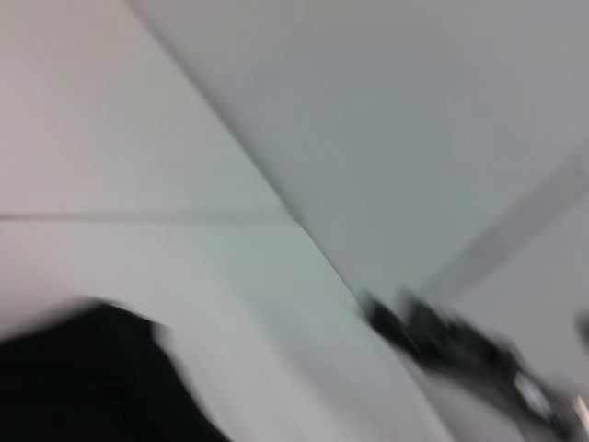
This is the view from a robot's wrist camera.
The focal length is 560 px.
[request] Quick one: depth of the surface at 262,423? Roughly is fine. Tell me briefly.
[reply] 46 centimetres.
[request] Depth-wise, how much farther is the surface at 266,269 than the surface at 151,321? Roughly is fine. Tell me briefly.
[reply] 21 centimetres behind.
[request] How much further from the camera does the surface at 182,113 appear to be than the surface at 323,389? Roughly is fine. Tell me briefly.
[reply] 16 centimetres farther.
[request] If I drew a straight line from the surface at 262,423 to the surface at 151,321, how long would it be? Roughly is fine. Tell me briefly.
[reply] roughly 13 centimetres
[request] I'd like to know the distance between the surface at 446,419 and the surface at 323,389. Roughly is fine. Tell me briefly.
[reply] Somewhere around 25 centimetres.
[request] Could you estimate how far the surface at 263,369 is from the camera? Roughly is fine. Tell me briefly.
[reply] About 51 centimetres.
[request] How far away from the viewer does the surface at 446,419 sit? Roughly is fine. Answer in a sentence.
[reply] It's roughly 73 centimetres from the lens.
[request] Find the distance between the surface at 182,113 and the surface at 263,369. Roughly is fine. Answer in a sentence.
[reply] The distance is about 37 centimetres.
